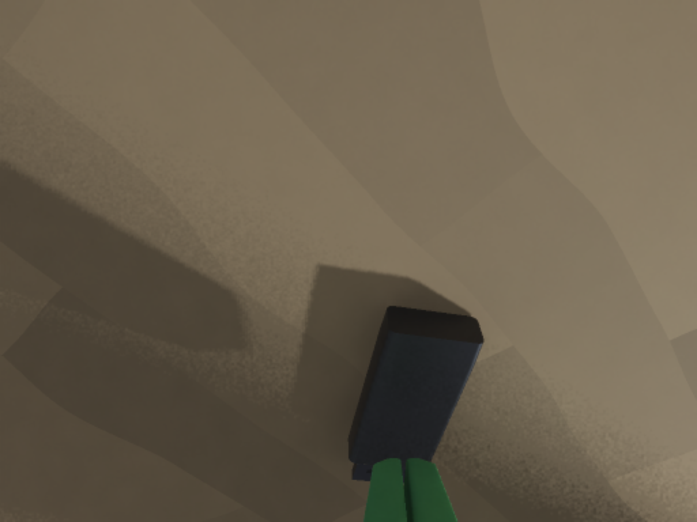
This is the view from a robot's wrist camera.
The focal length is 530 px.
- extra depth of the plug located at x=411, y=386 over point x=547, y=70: 28 mm
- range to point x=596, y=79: 81 mm
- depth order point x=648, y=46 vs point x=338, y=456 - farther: Point x=338, y=456
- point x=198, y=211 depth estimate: 94 mm
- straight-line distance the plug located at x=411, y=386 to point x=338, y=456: 39 mm
